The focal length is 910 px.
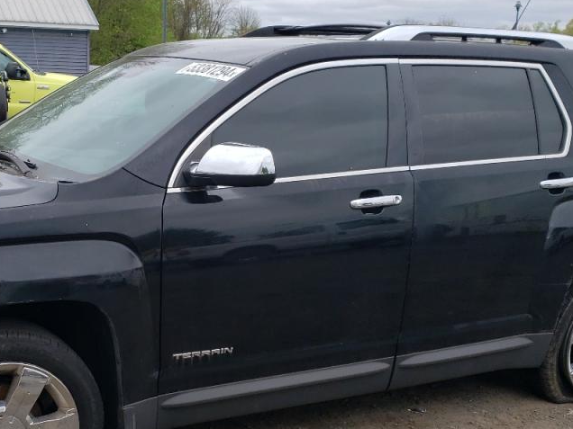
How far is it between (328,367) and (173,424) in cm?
75

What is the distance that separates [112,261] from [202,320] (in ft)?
1.55

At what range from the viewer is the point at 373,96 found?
4.13 meters

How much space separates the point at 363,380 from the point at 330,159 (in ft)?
3.30

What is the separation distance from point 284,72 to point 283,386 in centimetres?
132

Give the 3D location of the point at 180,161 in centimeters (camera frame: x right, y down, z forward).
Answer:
(-41, -21, 353)

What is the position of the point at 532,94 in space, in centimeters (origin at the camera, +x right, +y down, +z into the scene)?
(119, -58, 468)

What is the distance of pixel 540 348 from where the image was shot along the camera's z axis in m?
4.71

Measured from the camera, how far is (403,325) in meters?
4.15

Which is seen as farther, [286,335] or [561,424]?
[561,424]

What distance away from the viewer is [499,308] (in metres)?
4.46

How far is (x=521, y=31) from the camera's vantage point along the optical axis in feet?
16.4

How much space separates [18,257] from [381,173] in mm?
1662

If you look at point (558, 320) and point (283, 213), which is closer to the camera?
point (283, 213)

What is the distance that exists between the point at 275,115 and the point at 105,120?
742mm

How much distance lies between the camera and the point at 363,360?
13.4 ft

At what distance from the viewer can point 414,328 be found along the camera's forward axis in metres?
4.20

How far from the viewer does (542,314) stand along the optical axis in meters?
4.63

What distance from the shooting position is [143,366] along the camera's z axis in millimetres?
3448

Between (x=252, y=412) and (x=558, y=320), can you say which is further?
(x=558, y=320)

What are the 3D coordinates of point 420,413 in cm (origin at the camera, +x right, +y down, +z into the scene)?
(67, 101, 470)
